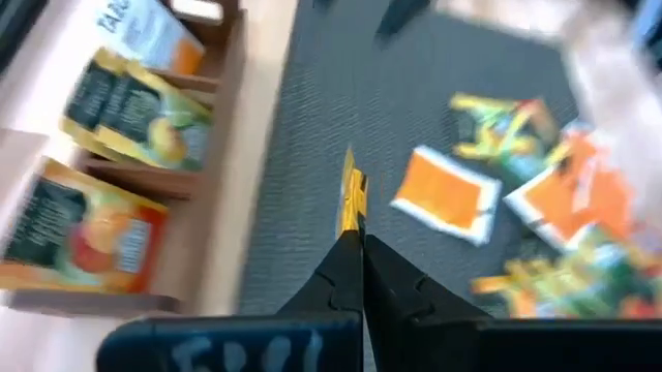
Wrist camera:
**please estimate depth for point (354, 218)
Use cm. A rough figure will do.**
12

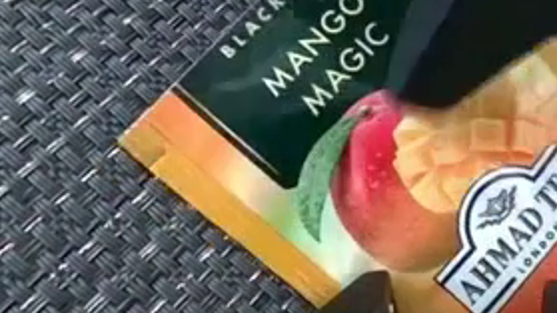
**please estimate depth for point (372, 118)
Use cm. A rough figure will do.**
11

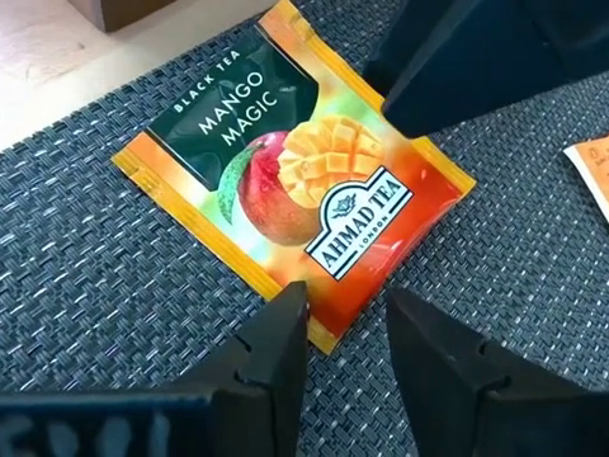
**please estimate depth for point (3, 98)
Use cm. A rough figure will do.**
12

